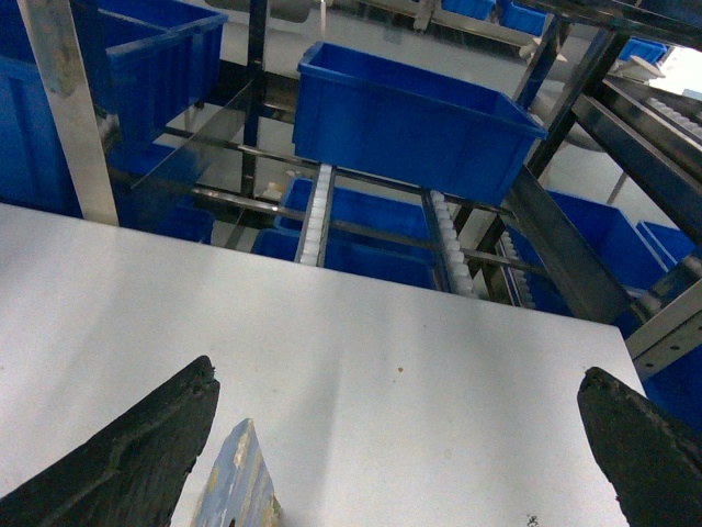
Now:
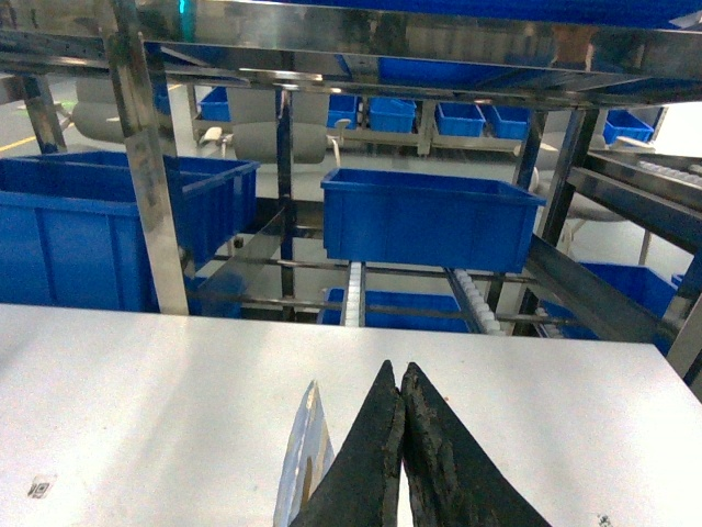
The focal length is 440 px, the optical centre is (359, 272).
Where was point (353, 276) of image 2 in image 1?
[321, 183]
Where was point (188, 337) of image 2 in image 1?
[113, 257]
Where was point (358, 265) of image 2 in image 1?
[328, 169]
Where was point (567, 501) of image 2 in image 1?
[502, 497]
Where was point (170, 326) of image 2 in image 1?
[92, 239]
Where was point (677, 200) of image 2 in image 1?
[683, 163]
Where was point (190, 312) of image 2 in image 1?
[119, 220]
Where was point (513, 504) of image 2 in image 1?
on the gripper
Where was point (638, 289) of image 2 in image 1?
[603, 230]
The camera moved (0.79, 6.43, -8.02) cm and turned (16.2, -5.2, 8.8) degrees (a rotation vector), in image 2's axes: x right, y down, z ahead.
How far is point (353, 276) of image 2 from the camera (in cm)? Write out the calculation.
Match in image 1: (321, 183)
Lens distortion: small
Without the rotation = (321, 183) rotated by (-16.2, 5.2, -8.8) degrees = (358, 312)
Shift in y = 312 − 276 = 36 px
Pixels from centre = 312 − 272 = 40 px
Depth = (focal length × move down − pixels from centre × move ahead) / shift = (440 × 6.43 − 40 × (-8.02)) / 36 = (2829.2 − (-320.8)) / 36 = 3150 / 36 = 87.5 cm
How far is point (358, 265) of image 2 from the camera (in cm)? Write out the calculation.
Match in image 1: (328, 169)
Lens distortion: small
Without the rotation = (328, 169) rotated by (-16.2, 5.2, -8.8) degrees = (363, 298)
Shift in y = 298 − 265 = 33 px
Pixels from centre = 298 − 272 = 26 px
Depth = (focal length × move down − pixels from centre × move ahead) / shift = (440 × 6.43 − 26 × (-8.02)) / 33 = (2829.2 − (-208.52)) / 33 = 3037.72 / 33 = 92.1 cm
